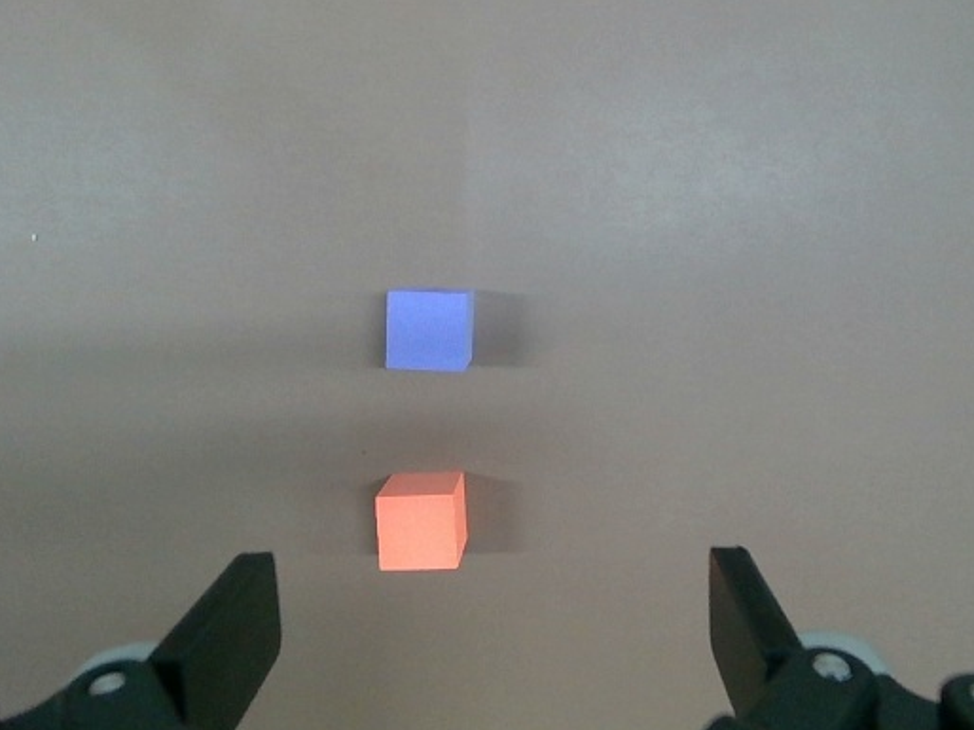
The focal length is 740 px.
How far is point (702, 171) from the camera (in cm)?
60.0
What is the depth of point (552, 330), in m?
0.616
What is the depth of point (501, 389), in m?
0.622
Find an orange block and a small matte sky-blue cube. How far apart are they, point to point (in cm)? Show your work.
Orange block: pixel (417, 505), depth ≈ 57.1 cm
Small matte sky-blue cube: pixel (431, 321), depth ≈ 55.4 cm
Gap across the image ≈ 14.5 cm
Depth gap = 57.1 − 55.4 = 1.7 cm
Distance = √(gap across the image² + depth gap²) = √(14.5² + 1.7²) = 14.6 cm
